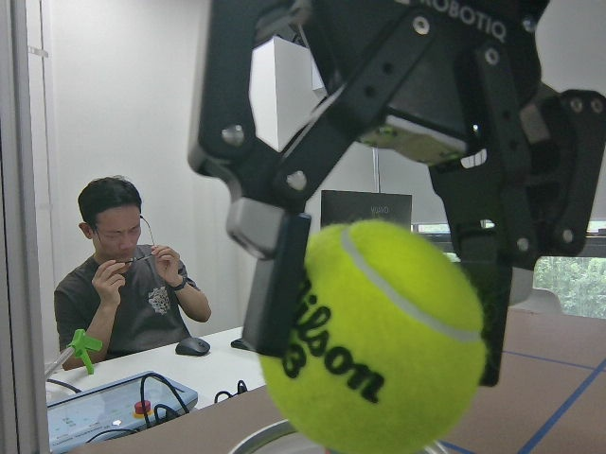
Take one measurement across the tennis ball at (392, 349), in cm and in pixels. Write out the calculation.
Actual size ≈ 5.1 cm
Edge pixels: (298, 309), (477, 385)
Size in the image = sqrt((477 - 298)^2 + (385 - 309)^2) = 194 px
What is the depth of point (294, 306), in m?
0.114
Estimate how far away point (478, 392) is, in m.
0.693
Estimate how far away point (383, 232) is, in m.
0.124
